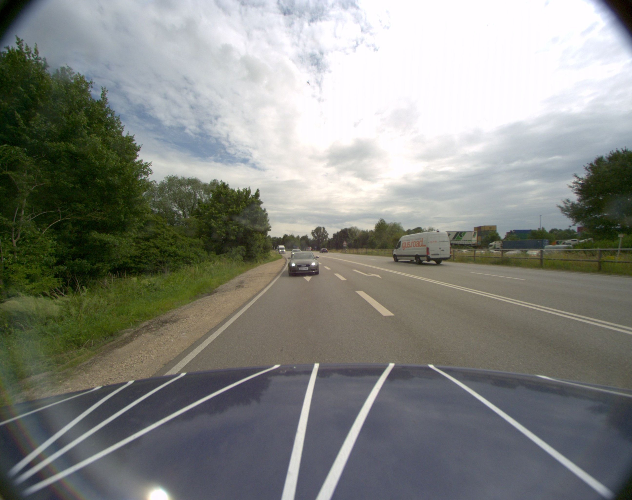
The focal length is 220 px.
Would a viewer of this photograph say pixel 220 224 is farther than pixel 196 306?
Yes

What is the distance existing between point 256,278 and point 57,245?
8.63 m

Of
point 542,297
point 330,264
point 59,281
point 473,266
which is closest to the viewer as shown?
point 542,297

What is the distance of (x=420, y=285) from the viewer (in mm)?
9191

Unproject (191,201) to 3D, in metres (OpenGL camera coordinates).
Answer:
(-18.65, 7.63, -32.93)

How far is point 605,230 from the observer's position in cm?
2608

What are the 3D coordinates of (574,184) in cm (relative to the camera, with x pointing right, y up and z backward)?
(3427, 902, -2960)

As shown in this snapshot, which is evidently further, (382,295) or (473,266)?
(473,266)

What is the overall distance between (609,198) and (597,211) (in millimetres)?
2079

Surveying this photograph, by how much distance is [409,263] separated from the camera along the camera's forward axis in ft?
68.1

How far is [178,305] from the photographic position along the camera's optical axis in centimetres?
793

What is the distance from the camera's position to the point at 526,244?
60.4 metres

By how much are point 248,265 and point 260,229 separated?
5121 mm

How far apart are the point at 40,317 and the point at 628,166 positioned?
47845mm

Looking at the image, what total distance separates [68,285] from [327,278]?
11.3 meters

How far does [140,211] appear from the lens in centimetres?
971

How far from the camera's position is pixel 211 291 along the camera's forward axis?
11035mm

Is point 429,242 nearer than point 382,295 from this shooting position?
No

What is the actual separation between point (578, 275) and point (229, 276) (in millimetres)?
19270

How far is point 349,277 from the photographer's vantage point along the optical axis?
41.9 ft

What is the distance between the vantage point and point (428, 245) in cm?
1701

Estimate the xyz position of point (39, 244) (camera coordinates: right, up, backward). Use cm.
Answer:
(-869, 24, -695)

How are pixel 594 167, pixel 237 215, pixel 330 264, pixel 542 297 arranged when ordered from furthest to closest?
pixel 594 167 > pixel 237 215 > pixel 330 264 > pixel 542 297
